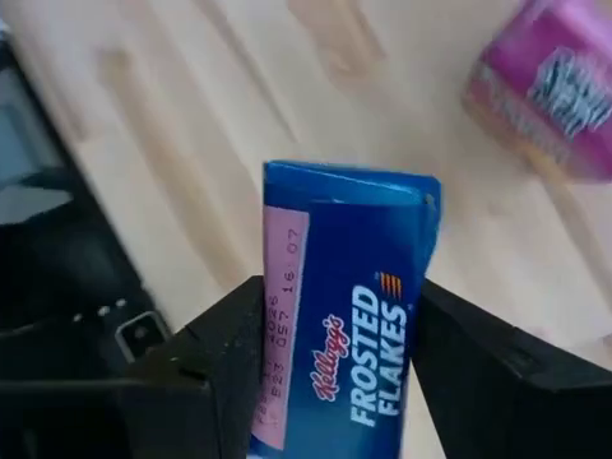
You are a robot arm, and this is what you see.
Which object lies further away from the lens, the spot at pixel [327, 227] or the spot at pixel [230, 120]?

The spot at pixel [230, 120]

how far apart the spot at pixel [77, 318] and the spot at pixel [296, 314]

~379 mm

Report the depth value at the spot at pixel [296, 314].

~90 mm

distance camera the spot at pixel [434, 327]

~85 mm

Distance, the spot at pixel [434, 327] to the spot at pixel [230, 120]?

~277 mm

